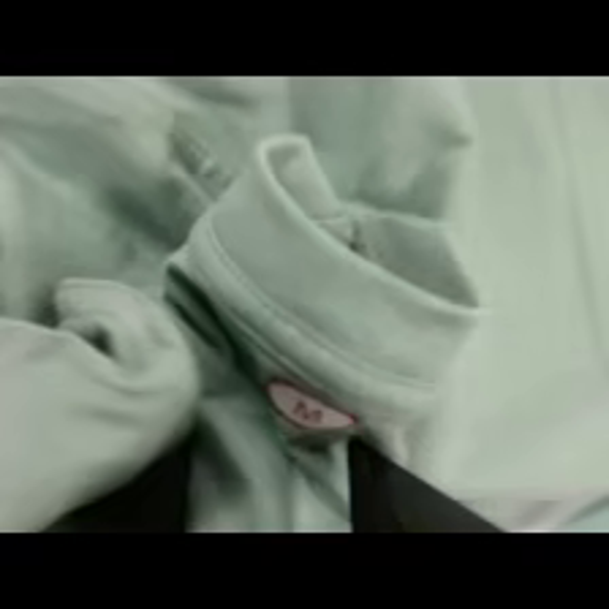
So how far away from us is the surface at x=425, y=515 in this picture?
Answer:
140 millimeters.
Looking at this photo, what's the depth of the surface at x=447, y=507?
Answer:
145 millimeters.
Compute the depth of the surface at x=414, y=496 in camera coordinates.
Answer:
151 millimeters.
